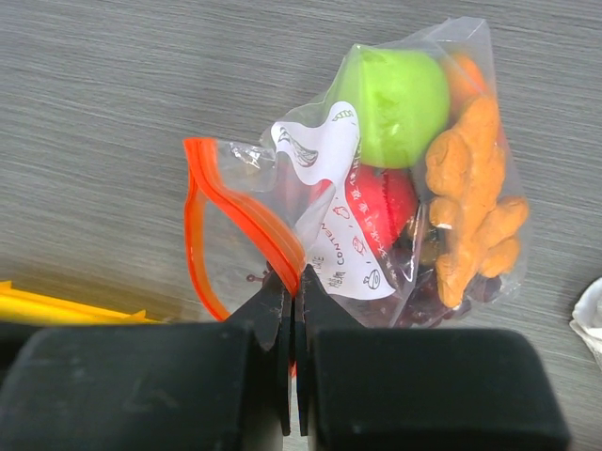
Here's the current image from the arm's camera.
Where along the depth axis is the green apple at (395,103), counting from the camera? 0.216 metres
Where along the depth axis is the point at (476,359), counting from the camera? 0.033 metres
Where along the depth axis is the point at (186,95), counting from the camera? 0.353 metres
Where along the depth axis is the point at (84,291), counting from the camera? 0.373 metres
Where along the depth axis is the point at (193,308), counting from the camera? 0.360 metres
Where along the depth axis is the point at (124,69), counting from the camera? 0.360 metres
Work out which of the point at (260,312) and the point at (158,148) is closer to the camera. the point at (260,312)
